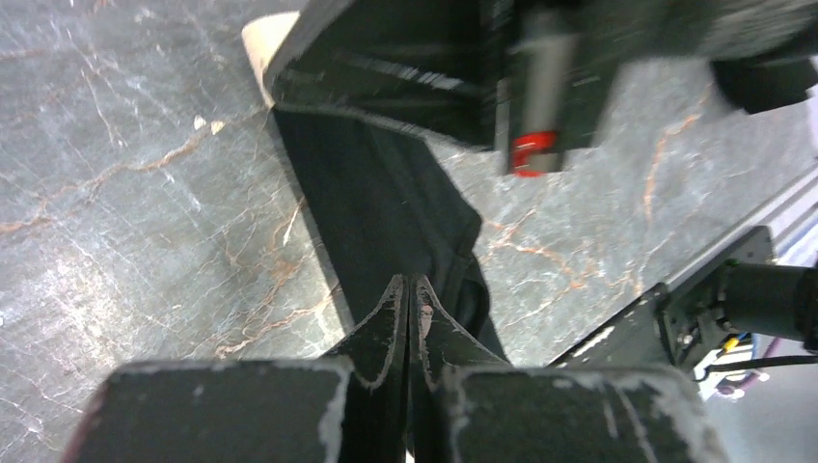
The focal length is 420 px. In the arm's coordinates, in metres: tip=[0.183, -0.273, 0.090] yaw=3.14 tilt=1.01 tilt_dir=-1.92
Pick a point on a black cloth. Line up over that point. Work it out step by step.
Black cloth: pixel (395, 219)
Spot straight below the gripper: (340, 274)
Gap right in the picture ≈ 0.030 m
Gap up in the picture ≈ 0.029 m
Picture right, in the arm's axes = (cos(yaw), sin(yaw)) = (cos(3.14), sin(3.14)) = (-1.000, 0.002)
Picture up, in the arm's axes = (-sin(yaw), cos(yaw)) = (-0.002, -1.000)
Move = gap right × picture right + gap up × picture up = 0.030 × (-1.000, 0.002) + 0.029 × (-0.002, -1.000) = (-0.030, -0.029) m
Goal = tip + move = (0.183, -0.273) + (-0.030, -0.029) = (0.153, -0.302) m
Length of the move = √((-0.030)² + (-0.029)²) = 0.042 m
Lined up to begin with (within 0.02 m)? 0.042 ≥ 0.02, so no
